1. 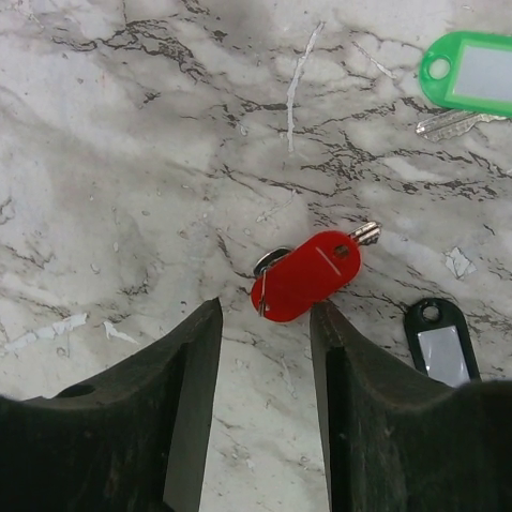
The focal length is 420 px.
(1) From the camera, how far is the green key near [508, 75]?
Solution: 12.5 cm
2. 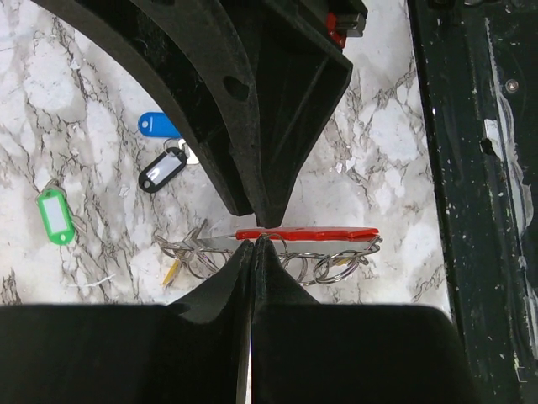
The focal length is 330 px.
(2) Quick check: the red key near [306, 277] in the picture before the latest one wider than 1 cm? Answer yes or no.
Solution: Yes
